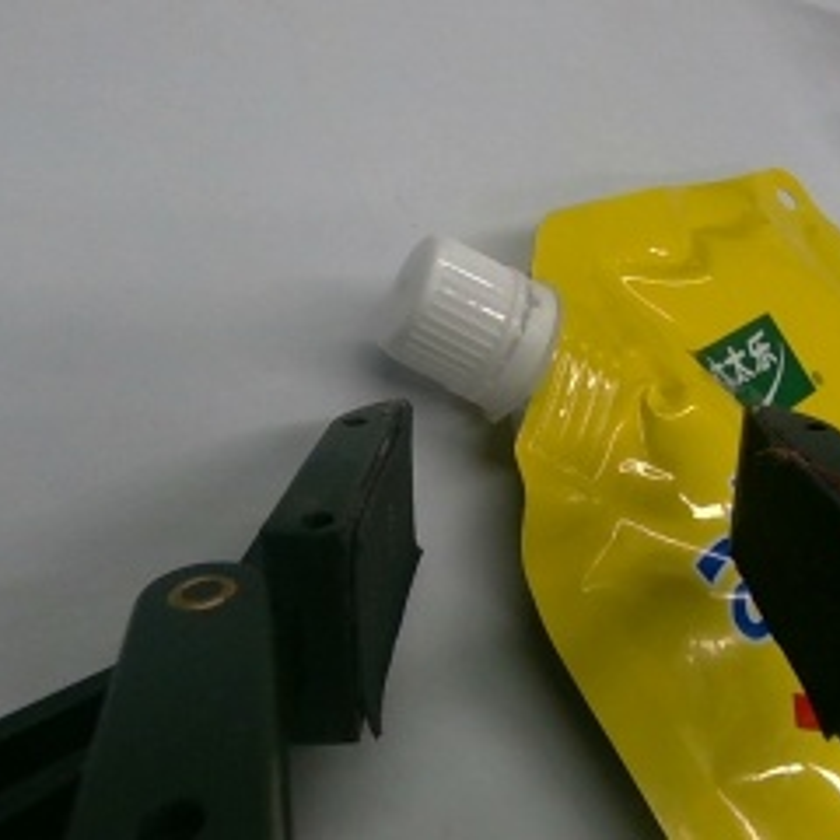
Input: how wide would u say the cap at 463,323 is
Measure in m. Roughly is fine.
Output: 0.03 m
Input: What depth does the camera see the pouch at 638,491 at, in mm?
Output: 104 mm
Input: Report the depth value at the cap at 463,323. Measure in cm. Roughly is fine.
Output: 12 cm
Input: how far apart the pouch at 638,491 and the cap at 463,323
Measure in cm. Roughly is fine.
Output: 4 cm
